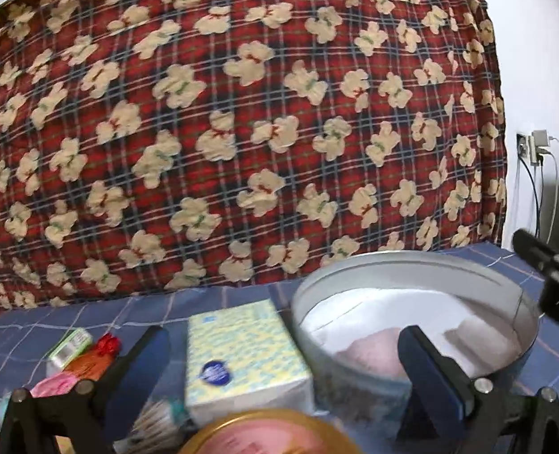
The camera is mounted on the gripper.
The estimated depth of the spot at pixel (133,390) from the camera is 0.07 m.
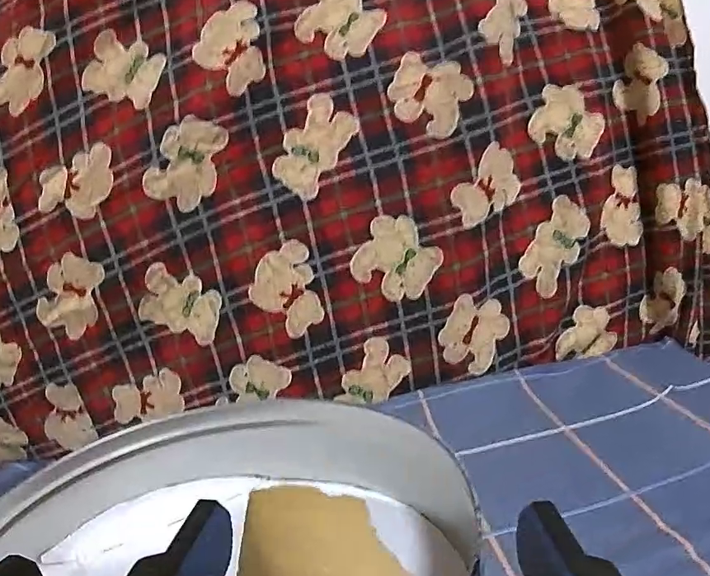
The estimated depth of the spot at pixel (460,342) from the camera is 0.44 m.
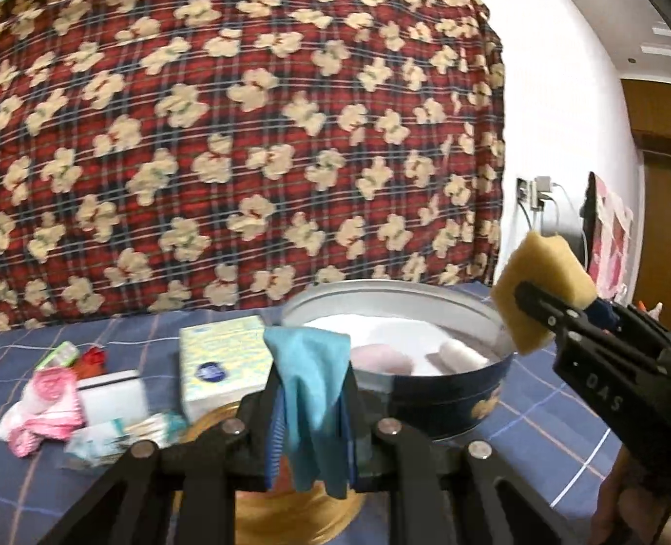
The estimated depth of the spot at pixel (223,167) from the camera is 0.41 m.
